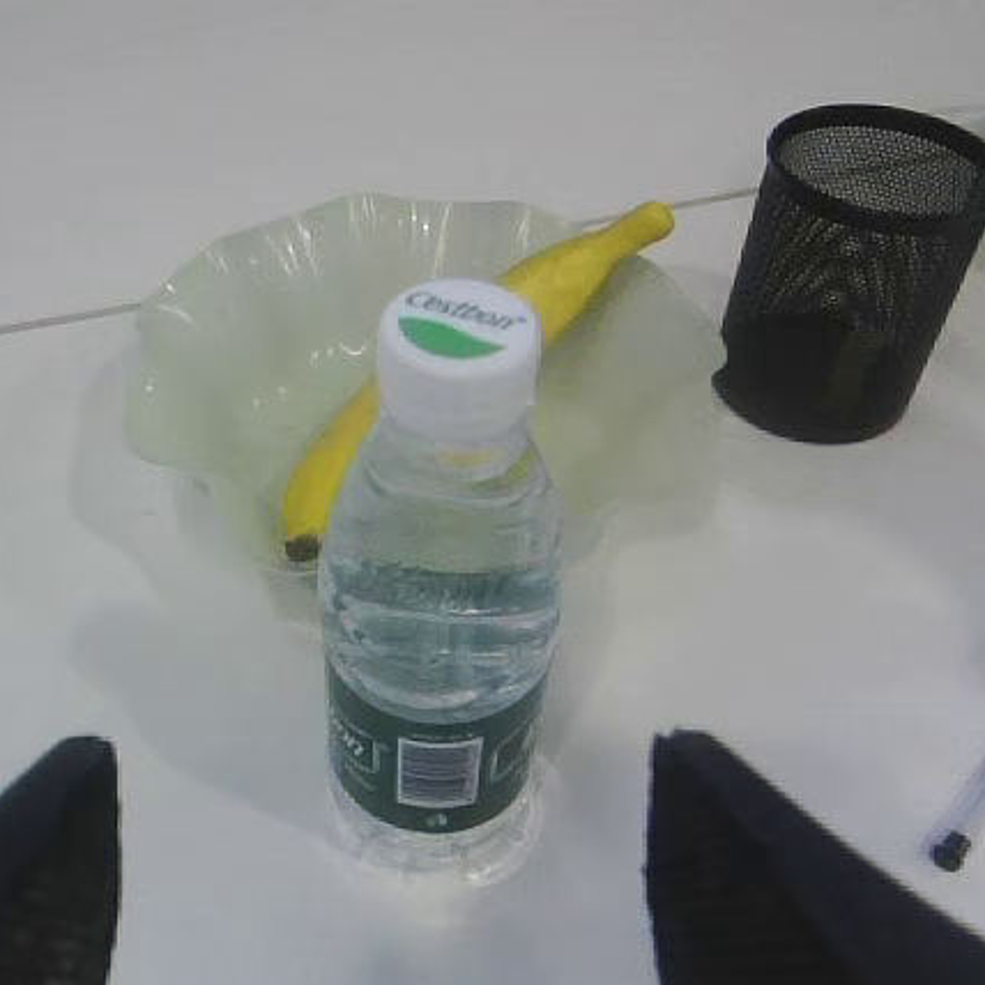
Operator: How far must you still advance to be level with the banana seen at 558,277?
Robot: 34.0cm.
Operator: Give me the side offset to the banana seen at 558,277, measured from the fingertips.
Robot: Right by 7.1cm.
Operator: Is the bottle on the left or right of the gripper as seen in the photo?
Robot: Right.
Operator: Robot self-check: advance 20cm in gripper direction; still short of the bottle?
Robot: No.
